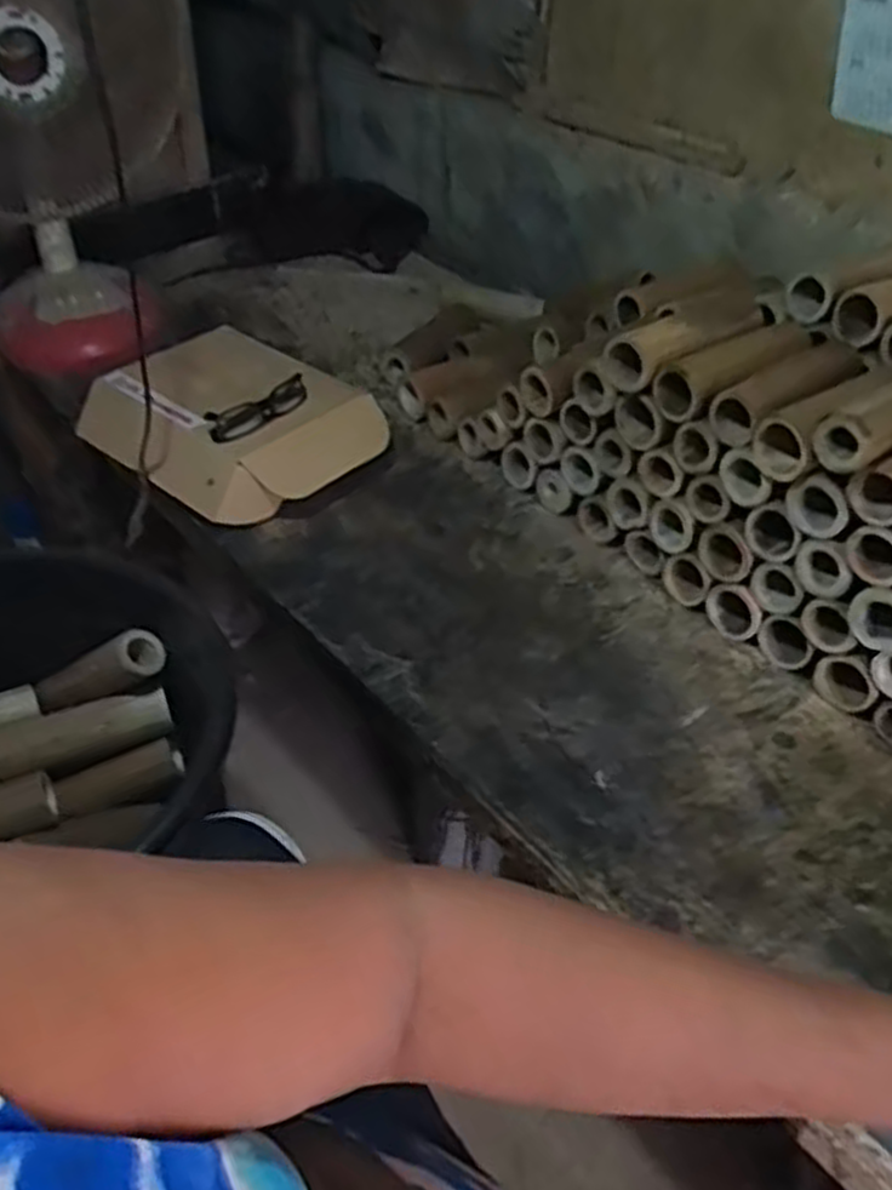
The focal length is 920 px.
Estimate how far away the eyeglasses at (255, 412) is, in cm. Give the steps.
Edge pixels: (208, 432), (306, 389)
True size ≈ 11.8 cm
Size in pixels = √((306 - 208)² + (432 - 389)²) = 107 px
Distance from the camera = focal length × true size / size in pixels = 920 × 11.8 / 107 = 101.5 cm
